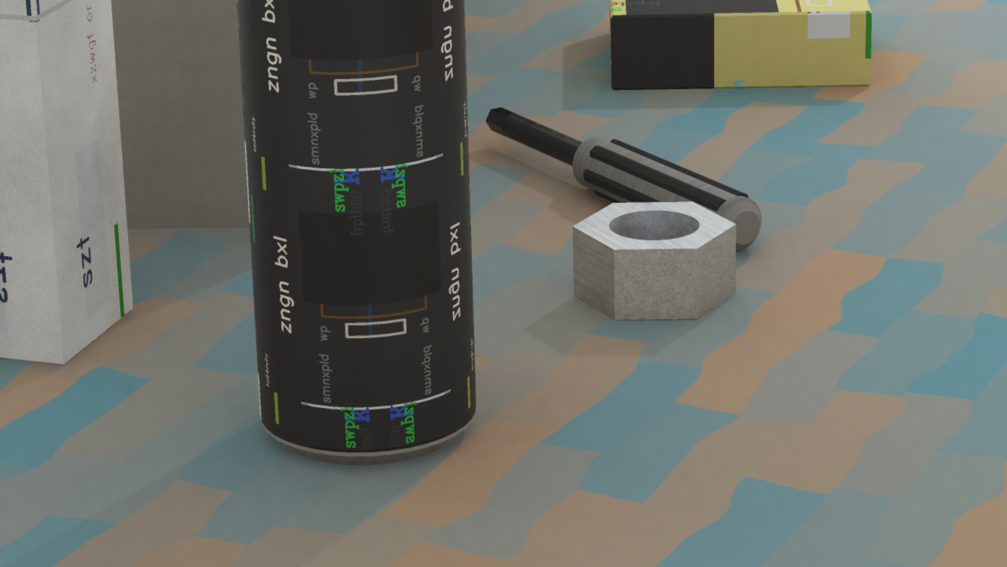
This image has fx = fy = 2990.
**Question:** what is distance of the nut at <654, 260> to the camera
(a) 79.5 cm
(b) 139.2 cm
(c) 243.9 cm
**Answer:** a

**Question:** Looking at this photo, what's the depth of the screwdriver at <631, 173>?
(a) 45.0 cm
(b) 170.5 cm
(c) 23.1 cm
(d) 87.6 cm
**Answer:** d

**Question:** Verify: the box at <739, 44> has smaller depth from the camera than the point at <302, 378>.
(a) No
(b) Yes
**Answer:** a

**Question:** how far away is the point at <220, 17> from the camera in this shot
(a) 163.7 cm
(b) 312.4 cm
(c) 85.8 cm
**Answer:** c

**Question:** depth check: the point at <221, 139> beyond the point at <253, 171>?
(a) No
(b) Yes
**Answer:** b

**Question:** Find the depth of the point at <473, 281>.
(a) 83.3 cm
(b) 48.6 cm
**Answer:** a

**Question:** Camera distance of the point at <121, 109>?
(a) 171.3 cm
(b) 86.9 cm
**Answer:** b

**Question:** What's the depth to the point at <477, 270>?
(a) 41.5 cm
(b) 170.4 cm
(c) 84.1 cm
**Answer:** c

